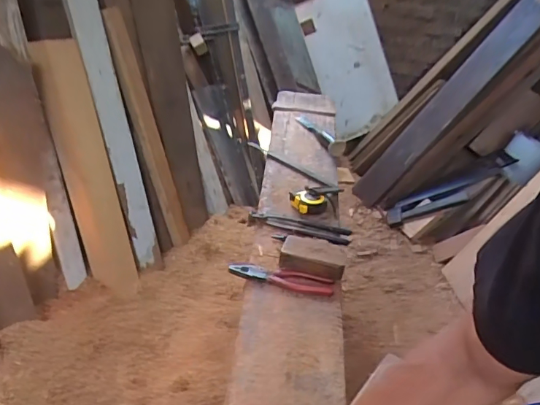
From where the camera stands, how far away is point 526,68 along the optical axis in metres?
1.82

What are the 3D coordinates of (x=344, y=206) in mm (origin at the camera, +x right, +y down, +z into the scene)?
(317, 15, 1968)

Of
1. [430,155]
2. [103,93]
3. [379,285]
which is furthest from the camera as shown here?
[430,155]

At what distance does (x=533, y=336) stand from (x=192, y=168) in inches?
48.39

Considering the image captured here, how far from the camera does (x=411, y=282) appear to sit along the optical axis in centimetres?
173.2

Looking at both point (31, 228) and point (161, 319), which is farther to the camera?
point (161, 319)

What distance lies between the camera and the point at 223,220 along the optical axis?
64.82 inches

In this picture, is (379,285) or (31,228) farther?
(379,285)

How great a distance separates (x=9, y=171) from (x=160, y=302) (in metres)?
0.53

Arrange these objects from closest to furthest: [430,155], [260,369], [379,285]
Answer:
[260,369] → [379,285] → [430,155]

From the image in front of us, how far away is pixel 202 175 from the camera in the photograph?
1.55 metres

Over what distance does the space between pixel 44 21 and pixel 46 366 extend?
731 mm

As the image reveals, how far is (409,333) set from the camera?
155.7cm

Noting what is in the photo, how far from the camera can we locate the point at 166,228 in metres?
1.38

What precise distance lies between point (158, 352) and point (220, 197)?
625 mm

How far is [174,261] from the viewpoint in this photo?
55.43 inches

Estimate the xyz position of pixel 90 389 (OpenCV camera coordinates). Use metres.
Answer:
(-0.392, 0.408, 1.013)

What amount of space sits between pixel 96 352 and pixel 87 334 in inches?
1.82

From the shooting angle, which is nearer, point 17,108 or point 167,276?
point 17,108

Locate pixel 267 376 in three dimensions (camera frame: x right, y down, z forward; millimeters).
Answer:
(-4, 265, 707)

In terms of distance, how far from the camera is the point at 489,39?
6.146 ft

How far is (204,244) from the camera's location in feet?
5.04

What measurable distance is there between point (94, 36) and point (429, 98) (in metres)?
1.55
